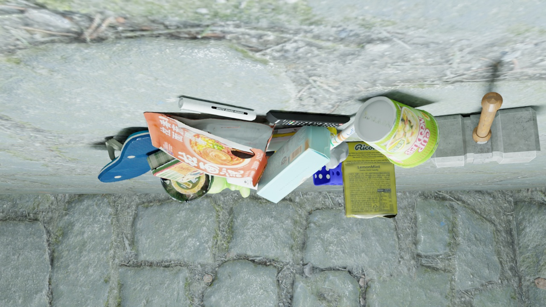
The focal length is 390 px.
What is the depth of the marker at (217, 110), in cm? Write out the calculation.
Edges: (178, 103), (256, 114)
Real span across the line of sight ~ 12.0 cm
Apparent span = sqrt((256 - 178)**2 + (114 - 103)**2) = 79 px
Distance from the camera = focal length * real span / apparent span = 390 * 12.0 / 79 = 59.2 cm
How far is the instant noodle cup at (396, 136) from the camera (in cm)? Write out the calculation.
Edges: (354, 118), (436, 147)
Real span across the line of sight ~ 13.4 cm
Apparent span = sqrt((436 - 354)**2 + (147 - 118)**2) = 87 px
Distance from the camera = focal length * real span / apparent span = 390 * 13.4 / 87 = 60.1 cm
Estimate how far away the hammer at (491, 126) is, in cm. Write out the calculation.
Edges: (431, 157), (539, 150)
Real span across the line of sight ~ 16.2 cm
Apparent span = sqrt((539 - 431)**2 + (157 - 150)**2) = 108 px
Distance from the camera = focal length * real span / apparent span = 390 * 16.2 / 108 = 58.5 cm
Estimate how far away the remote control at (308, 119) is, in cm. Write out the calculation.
Edges: (266, 118), (350, 119)
Real span across the line of sight ~ 14.4 cm
Apparent span = sqrt((350 - 266)**2 + (119 - 118)**2) = 84 px
Distance from the camera = focal length * real span / apparent span = 390 * 14.4 / 84 = 66.9 cm
